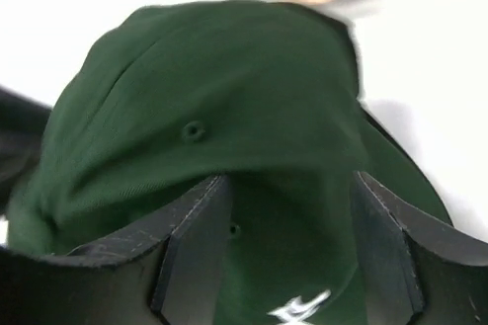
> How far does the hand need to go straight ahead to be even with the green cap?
1.0 inches
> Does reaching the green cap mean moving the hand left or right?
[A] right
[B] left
B
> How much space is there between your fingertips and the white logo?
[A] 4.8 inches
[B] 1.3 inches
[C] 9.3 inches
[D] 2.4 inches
D
